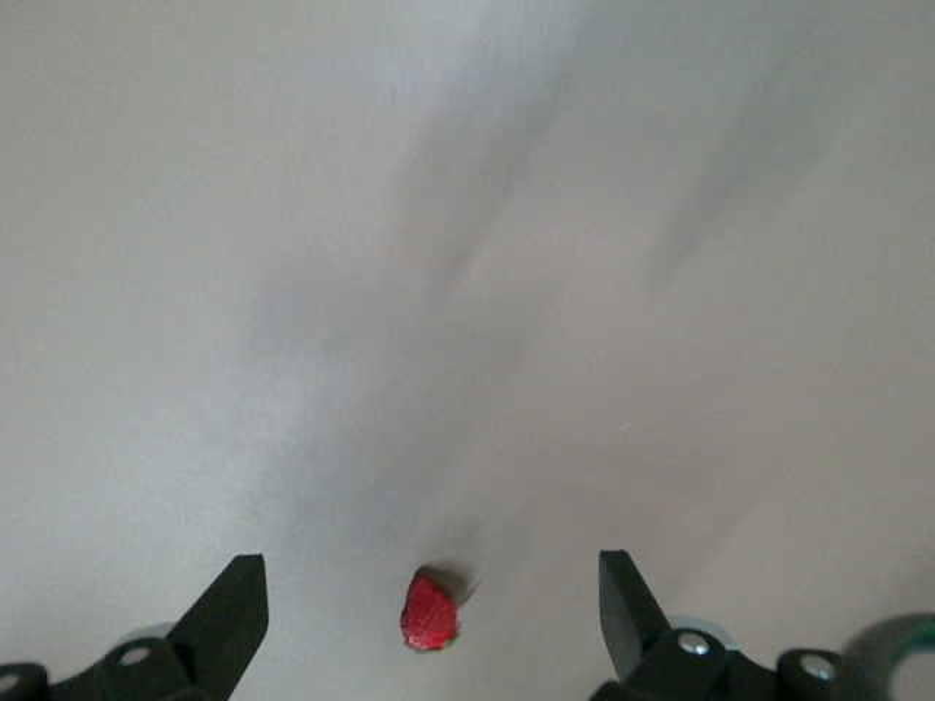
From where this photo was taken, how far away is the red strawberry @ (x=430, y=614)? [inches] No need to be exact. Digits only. 12
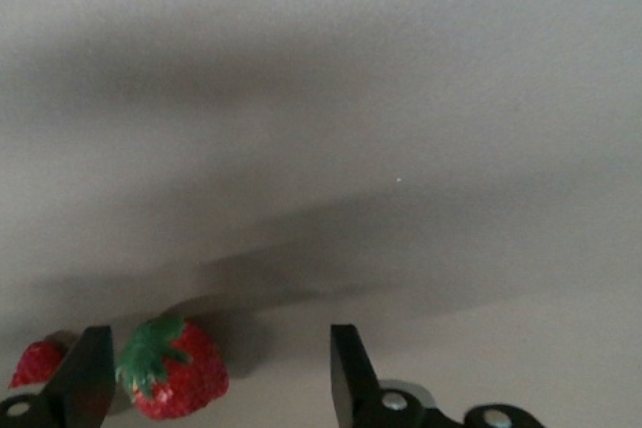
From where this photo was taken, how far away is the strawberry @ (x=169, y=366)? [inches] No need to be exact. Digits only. 6
